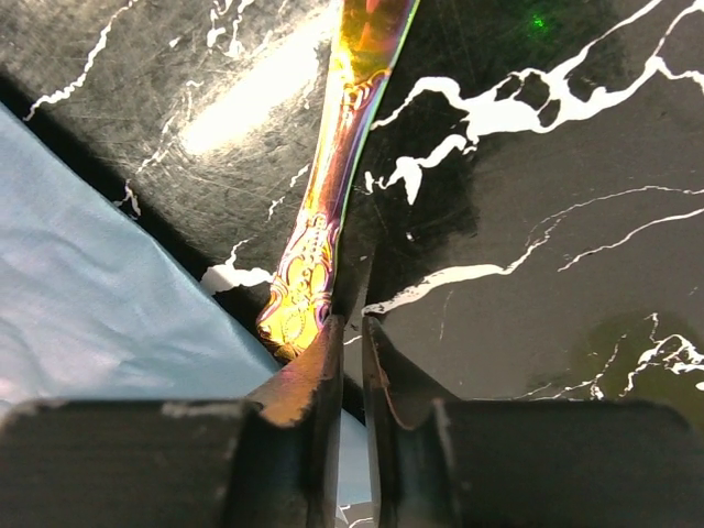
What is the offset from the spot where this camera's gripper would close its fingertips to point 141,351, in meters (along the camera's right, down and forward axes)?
(-0.084, 0.014, 0.022)

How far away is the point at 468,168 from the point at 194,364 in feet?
0.424

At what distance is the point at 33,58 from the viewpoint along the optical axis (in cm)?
10.7

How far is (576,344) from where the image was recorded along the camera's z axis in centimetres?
14.6

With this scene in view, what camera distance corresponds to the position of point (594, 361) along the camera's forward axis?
15.0cm

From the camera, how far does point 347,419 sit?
0.179 m

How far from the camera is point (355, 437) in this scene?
18.6 centimetres

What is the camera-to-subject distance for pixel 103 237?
0.134 m

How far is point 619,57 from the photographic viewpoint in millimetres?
92

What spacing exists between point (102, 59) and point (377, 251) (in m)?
0.087

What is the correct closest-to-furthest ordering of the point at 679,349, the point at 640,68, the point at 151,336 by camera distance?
the point at 640,68, the point at 679,349, the point at 151,336

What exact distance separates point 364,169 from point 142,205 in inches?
2.74

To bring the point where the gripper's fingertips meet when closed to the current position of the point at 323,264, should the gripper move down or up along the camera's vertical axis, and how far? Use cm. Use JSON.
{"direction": "up", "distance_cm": 2.1}

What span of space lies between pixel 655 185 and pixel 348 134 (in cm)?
7.9

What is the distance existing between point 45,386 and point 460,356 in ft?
0.618

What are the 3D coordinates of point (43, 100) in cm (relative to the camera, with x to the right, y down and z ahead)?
(-8.3, -4.5, 11.3)

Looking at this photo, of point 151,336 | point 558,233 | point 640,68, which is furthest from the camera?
point 151,336

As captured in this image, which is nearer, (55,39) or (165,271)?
(55,39)

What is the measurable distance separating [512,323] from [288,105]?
0.321ft

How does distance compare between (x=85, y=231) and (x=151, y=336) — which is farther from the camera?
(x=151, y=336)

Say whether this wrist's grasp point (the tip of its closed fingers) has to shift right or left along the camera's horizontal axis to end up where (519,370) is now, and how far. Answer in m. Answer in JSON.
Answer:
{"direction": "right", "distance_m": 0.062}

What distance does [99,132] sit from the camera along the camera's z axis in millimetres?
117

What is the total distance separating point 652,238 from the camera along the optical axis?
11.8 cm

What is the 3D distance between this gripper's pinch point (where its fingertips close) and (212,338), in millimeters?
53

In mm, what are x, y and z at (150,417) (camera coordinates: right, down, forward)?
(-16, 12, 33)

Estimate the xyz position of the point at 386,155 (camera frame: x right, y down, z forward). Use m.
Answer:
(0.008, -0.029, 0.112)
